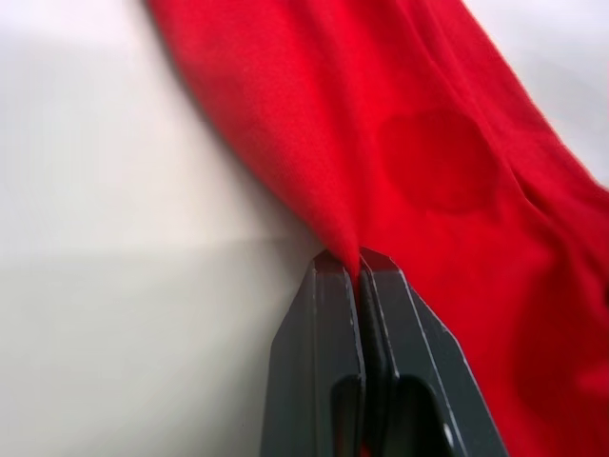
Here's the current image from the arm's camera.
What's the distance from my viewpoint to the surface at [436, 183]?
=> 11.9 centimetres
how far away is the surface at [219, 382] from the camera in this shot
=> 8.2 centimetres
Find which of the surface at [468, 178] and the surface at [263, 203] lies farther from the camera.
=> the surface at [468, 178]
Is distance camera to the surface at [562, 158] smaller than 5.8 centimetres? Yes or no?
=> no
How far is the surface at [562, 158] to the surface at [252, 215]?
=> 12.5 centimetres
